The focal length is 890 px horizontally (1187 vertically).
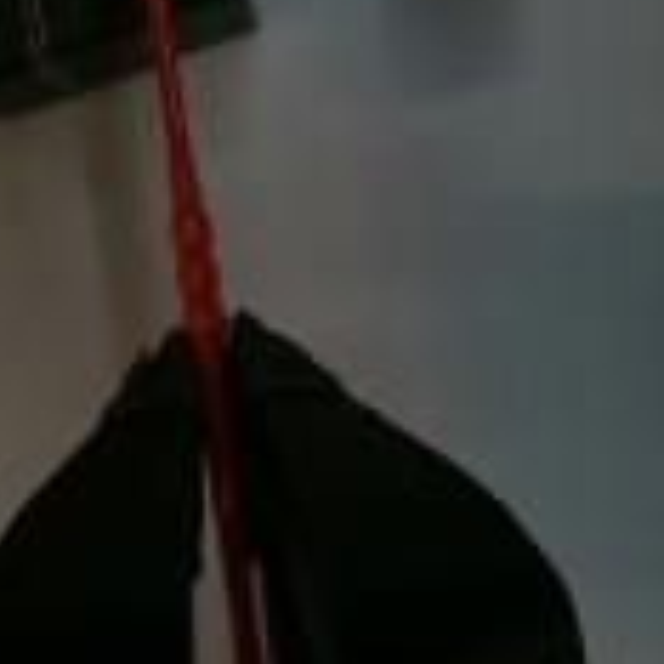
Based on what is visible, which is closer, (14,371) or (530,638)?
(530,638)

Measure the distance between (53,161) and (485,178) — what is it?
0.10 metres

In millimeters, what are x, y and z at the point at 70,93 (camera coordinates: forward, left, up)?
(193, 59, 40)

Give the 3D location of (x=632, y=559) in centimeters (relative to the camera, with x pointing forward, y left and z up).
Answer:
(20.6, -6.4, -3.6)

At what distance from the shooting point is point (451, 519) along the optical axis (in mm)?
88

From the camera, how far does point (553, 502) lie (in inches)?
8.07

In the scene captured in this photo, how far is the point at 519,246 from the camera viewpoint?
7.94 inches

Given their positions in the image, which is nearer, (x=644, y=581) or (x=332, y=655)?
(x=332, y=655)

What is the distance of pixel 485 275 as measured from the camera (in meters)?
0.20

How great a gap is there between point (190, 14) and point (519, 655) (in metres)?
0.12

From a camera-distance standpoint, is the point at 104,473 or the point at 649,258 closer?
the point at 104,473

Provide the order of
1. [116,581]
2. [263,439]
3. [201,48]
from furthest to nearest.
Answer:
[201,48] → [263,439] → [116,581]

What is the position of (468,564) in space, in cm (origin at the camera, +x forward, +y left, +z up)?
(8.2, -1.2, -1.5)

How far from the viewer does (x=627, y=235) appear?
20.2 cm

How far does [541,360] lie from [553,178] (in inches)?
1.16

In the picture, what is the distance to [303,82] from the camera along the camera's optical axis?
0.20 m

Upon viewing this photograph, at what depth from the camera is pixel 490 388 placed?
20.3 cm

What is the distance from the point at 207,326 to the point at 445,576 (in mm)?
52

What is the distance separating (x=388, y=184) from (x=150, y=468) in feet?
0.38

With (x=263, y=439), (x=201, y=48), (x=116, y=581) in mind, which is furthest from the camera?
(x=201, y=48)

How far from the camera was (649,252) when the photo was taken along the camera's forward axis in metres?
0.20

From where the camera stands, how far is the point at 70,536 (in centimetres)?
8.2

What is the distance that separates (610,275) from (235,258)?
8.1cm
